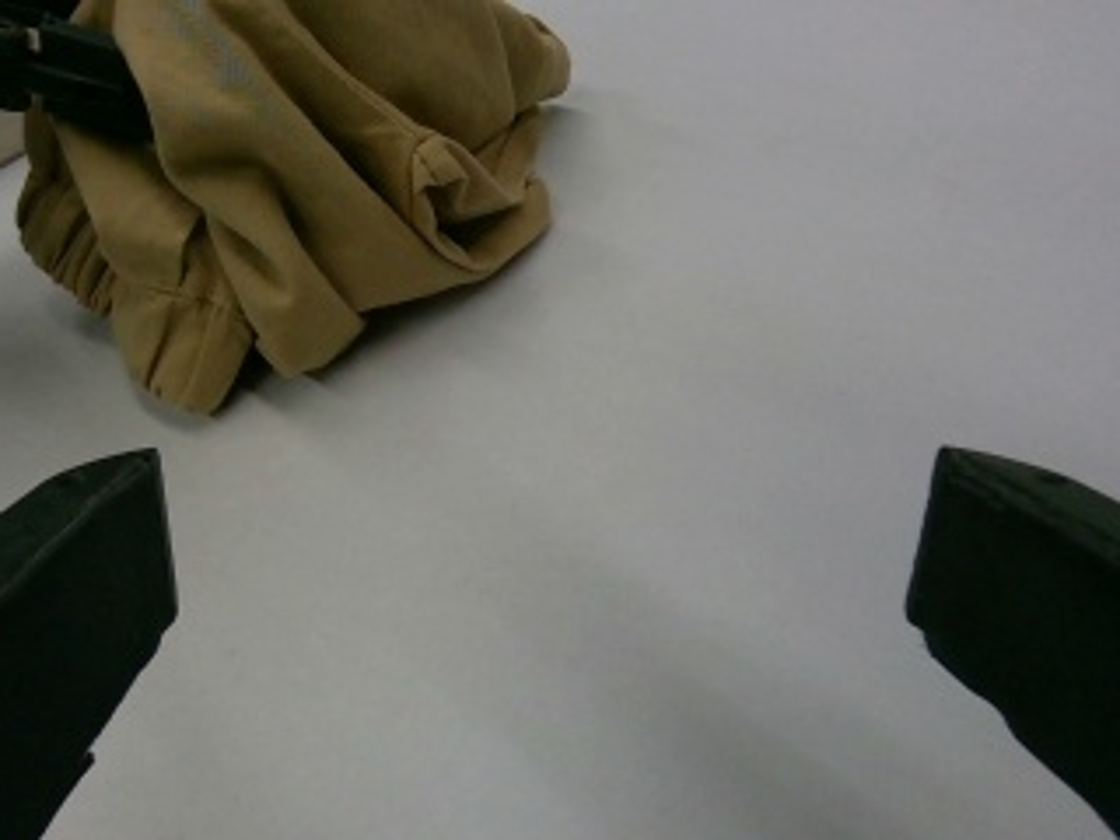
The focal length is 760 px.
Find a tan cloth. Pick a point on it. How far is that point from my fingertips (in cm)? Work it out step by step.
Where the fingertips would meet: pixel (527, 463), depth ≈ 11.2 cm
Tan cloth: pixel (330, 194), depth ≈ 21.0 cm
Forward = object depth - fingertip depth = 21.0 - 11.2 = 9.8 cm
Right of the fingertips ≈ -4.7 cm
Down from the fingertips ≈ -6.9 cm
Distance = √(forward² + right² + down²) = √(9.8² + (-4.7)² + (-6.9)²) = 12.9 cm
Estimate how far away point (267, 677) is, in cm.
17.3
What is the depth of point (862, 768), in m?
0.14
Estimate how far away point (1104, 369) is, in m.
0.18
